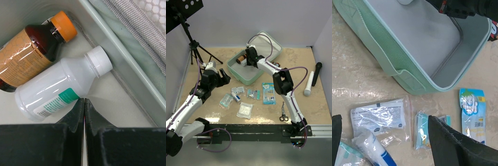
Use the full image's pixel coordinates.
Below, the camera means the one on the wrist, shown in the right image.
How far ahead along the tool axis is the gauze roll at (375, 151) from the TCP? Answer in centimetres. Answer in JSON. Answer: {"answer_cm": 3.5}
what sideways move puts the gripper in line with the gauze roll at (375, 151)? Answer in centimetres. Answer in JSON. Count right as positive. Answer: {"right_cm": -2.1}
